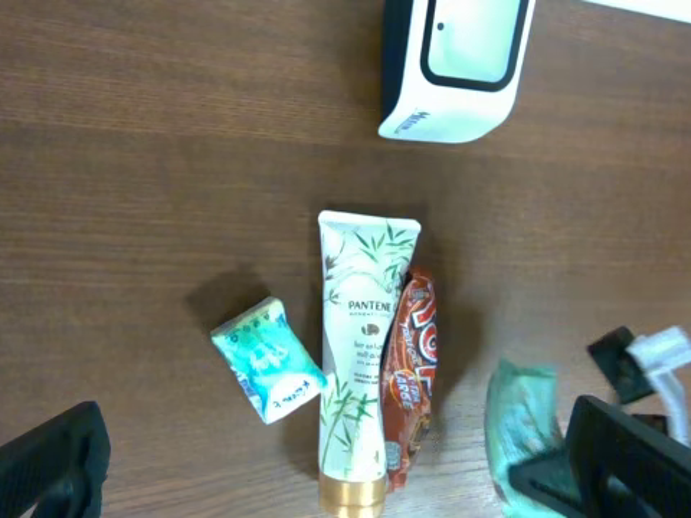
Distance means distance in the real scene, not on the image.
1. So how far is the point at (429, 337) from the point at (236, 78)?
236 mm.
2. Say the depth of the point at (408, 205).
379 mm.
3. I'm trying to figure out how much farther back the point at (457, 394) is than the point at (105, 297). Any idea?
86 mm.
4. How far away does the point at (429, 337) sit from the point where this was shot?
349 mm.
5. Which of these is closer to the viewer: the point at (549, 148) or the point at (236, 78)?
The point at (236, 78).
6. Say the depth of the point at (405, 406).
355 mm.
